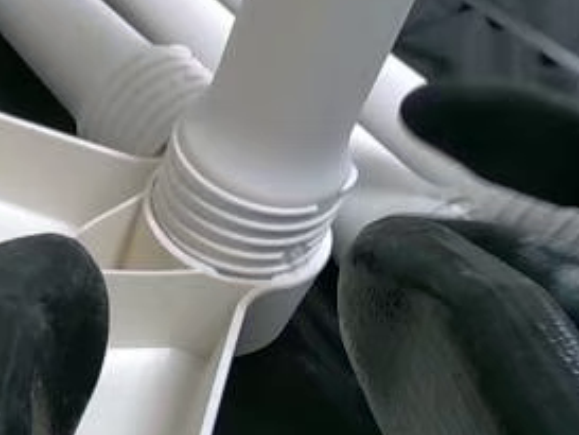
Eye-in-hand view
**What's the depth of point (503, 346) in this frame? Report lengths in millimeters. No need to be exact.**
About 73 millimetres.

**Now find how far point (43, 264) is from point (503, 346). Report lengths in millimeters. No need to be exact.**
It comes to 44 millimetres.

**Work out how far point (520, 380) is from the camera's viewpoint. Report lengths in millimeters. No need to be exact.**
Roughly 70 millimetres.

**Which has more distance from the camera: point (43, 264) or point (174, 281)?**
The farther one is point (174, 281).

